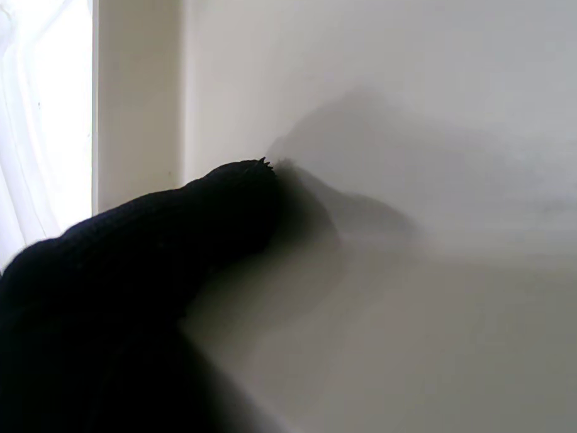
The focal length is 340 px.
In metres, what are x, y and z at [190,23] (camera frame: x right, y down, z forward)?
(-0.045, -0.088, 0.153)

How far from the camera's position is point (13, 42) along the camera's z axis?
48.6 centimetres

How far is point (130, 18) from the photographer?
0.484 feet

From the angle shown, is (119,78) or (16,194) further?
(16,194)

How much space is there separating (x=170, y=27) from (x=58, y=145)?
327 millimetres

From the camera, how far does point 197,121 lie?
0.153 meters

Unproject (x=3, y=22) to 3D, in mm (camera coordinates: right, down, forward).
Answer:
(-480, -330, 513)

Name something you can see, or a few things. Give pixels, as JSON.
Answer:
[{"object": "tray floor", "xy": [407, 148]}]

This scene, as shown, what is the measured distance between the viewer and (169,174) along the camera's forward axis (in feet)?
0.517

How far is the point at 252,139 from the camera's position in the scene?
0.133 m

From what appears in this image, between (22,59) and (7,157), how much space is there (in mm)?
150

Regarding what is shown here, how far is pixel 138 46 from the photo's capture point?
0.491ft

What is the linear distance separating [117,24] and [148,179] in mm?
70

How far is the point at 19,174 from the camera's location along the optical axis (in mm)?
451

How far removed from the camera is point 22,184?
447mm

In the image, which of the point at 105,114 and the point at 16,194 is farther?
the point at 16,194
